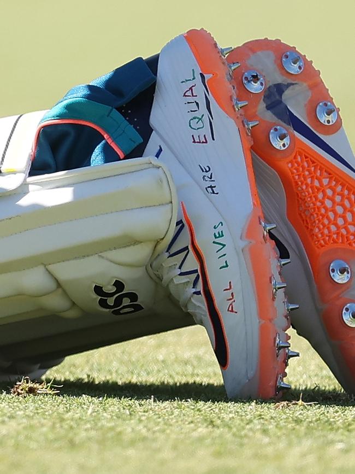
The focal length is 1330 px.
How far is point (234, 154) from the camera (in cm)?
108.9
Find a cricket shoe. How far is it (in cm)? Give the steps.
Location: (218, 218)
Edge pixels: (180, 37), (256, 396)
Apparent size = √((256 − 180)² + (396 − 37)²) = 367 px
Physical size ≈ 29.5 cm
Distance = focal length × physical size / apparent size = 1330 × 29.5 / 367 = 106.9 cm
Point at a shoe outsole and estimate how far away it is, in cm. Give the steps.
Location: (255, 229)
Edge pixels: (206, 32), (285, 387)
Apparent size = √((285 − 206)² + (387 − 32)²) = 364 px
Physical size ≈ 29.2 cm
Distance = focal length × physical size / apparent size = 1330 × 29.2 / 364 = 106.7 cm
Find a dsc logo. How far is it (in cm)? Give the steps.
Location: (118, 299)
Edge pixels: (93, 290), (143, 309)
Apparent size = √((143 − 93)² + (309 − 290)²) = 53 px
Physical size ≈ 4.4 cm
Distance = focal length × physical size / apparent size = 1330 × 4.4 / 53 = 110.4 cm
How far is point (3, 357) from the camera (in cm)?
123.3
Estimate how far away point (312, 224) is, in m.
1.14
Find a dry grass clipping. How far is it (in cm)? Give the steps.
Location: (33, 388)
Edge pixels: (11, 388), (62, 386)
Apparent size = √((62 − 11)² + (388 − 386)²) = 51 px
Physical size ≈ 4.1 cm
Distance = focal length × physical size / apparent size = 1330 × 4.1 / 51 = 106.9 cm
